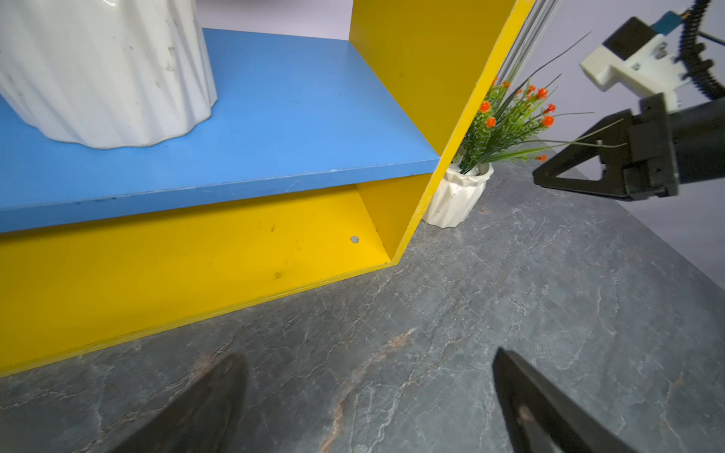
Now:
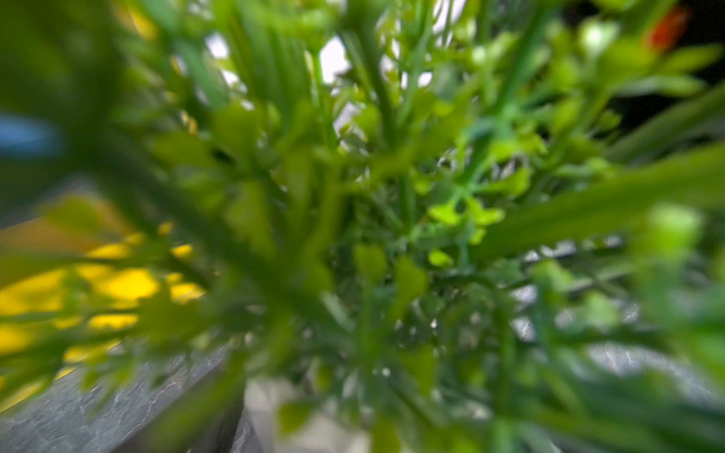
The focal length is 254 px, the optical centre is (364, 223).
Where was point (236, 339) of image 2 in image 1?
moved
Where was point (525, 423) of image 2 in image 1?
moved
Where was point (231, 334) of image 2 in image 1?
moved
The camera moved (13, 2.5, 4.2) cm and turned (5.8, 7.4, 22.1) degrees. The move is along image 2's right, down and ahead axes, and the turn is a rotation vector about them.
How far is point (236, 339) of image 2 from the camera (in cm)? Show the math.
Match in image 1: it moved, so can't triangulate
Depth ≈ 6.5 cm
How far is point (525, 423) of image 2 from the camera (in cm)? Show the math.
Match in image 1: it moved, so can't triangulate
Depth ≈ 6.8 cm
